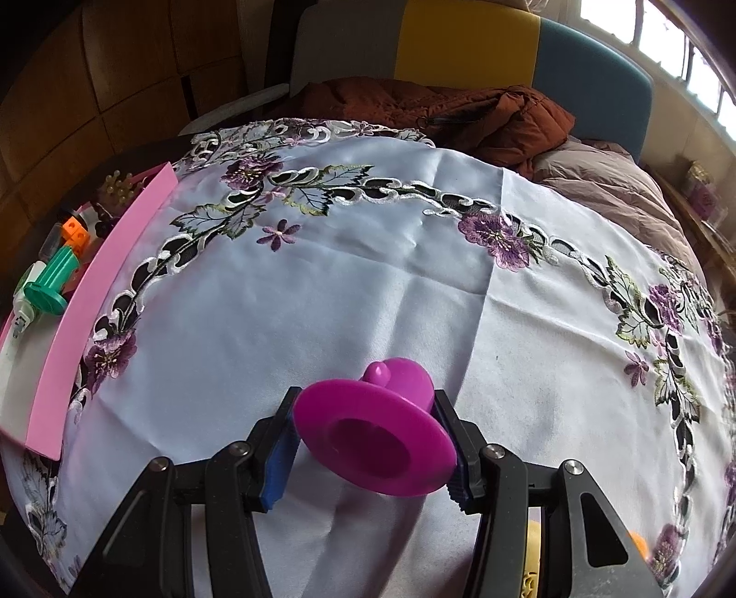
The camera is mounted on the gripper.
> What depth would a depth sensor at the camera report for the spot at pixel (328, 86), in cm? Reply in plain English.
Looks like 52.6 centimeters.
> What's the spatial distance between the spot at pixel (328, 86) and the spot at pixel (342, 187), in cm? Reply in plain English.
58.7 centimeters or so.
> Which is nearer in depth, the spot at pixel (342, 187) or the spot at pixel (242, 383)? Reply in plain English.
The spot at pixel (242, 383).
> Depth estimate for the spot at pixel (342, 338), please. (in cm) Reply in plain English.
Estimated at 13.6 centimeters.
